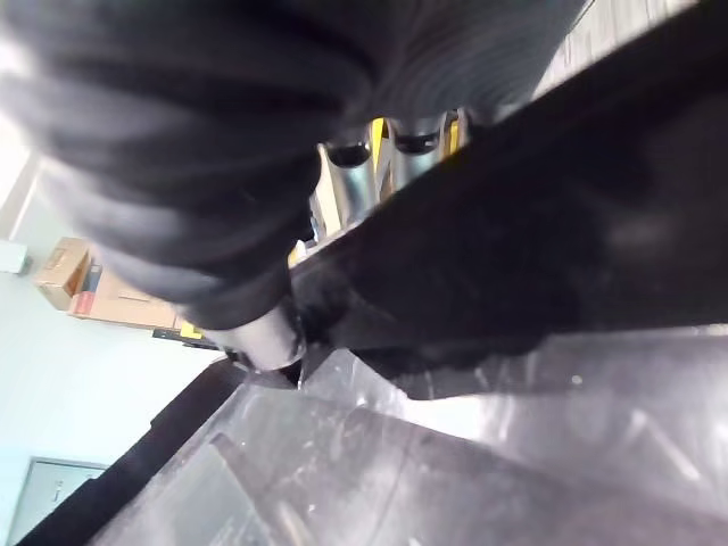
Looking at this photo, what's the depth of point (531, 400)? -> 0.092 metres.
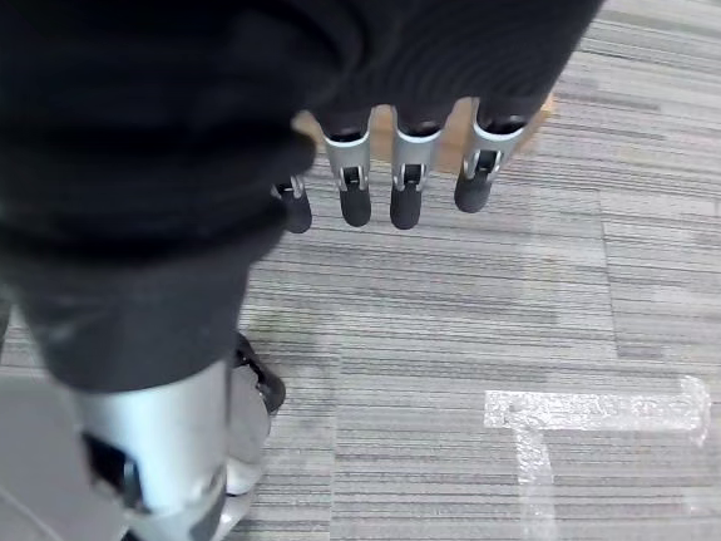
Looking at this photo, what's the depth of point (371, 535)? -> 0.510 metres.
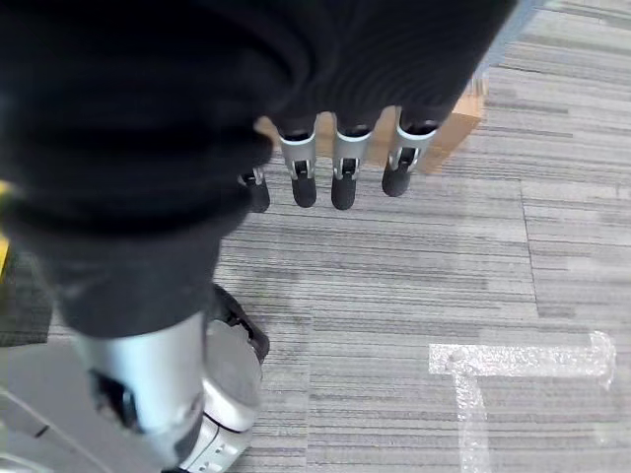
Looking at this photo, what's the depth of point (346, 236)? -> 0.609 metres.
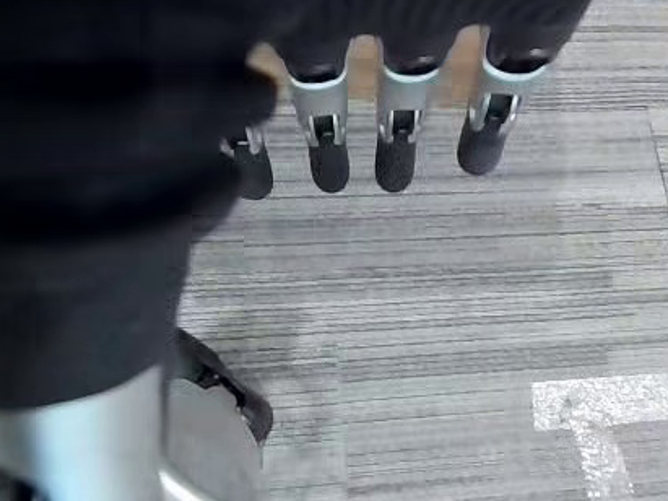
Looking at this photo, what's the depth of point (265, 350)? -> 0.555 metres.
